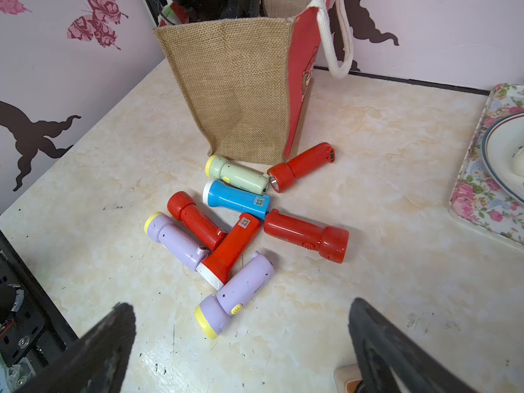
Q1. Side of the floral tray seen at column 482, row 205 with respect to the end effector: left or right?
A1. Right.

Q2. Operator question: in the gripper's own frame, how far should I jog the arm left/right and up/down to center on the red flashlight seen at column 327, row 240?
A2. 0.117m to the right, 0.110m down.

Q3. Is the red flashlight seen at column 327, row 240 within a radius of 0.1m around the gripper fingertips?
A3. No.

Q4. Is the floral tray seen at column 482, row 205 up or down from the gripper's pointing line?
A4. Down.

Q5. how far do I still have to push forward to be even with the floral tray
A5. 0.218m.

